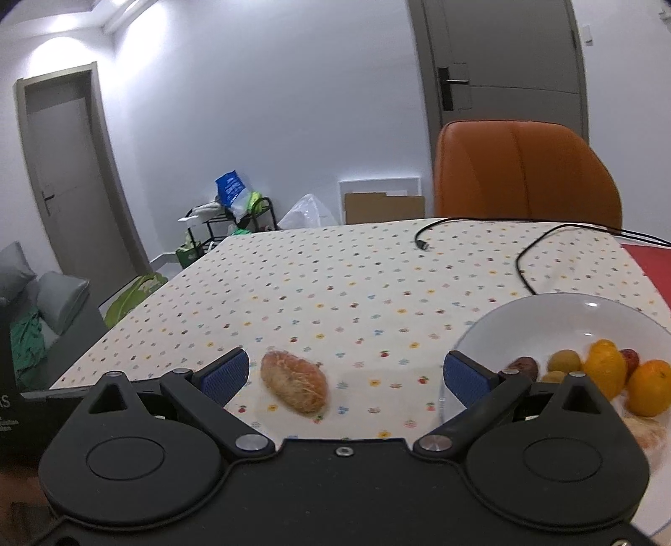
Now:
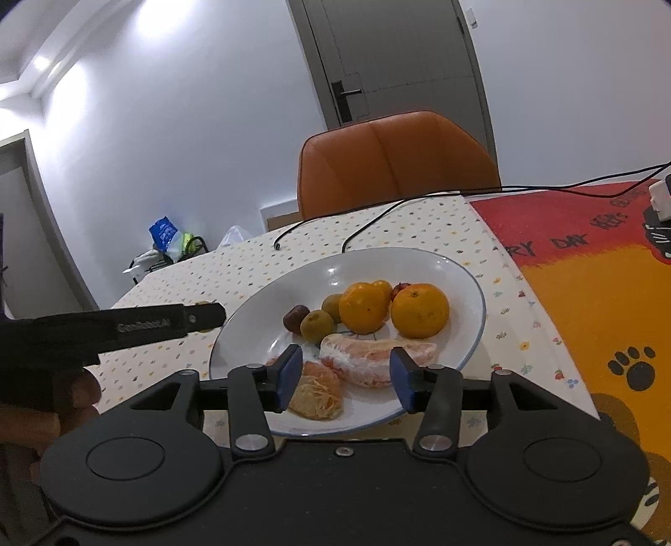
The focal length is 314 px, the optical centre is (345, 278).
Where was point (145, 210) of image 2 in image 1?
[210, 163]
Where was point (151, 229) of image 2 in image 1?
[218, 181]
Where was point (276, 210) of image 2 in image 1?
[357, 186]
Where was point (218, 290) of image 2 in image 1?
[355, 290]
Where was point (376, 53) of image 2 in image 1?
[487, 48]
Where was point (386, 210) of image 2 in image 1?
[544, 231]
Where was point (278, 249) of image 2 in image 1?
[423, 248]
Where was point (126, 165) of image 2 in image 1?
[199, 112]
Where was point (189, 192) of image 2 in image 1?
[264, 151]
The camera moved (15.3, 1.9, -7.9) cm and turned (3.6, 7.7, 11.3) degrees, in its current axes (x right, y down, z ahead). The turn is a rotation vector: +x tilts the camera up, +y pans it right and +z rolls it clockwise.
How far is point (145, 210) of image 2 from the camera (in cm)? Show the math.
In image 1: (210, 163)
Lens distortion: too large to triangulate
Depth ~ 189.7 cm
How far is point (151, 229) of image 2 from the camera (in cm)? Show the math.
In image 1: (218, 181)
Lens distortion: too large to triangulate
Depth ~ 170.0 cm
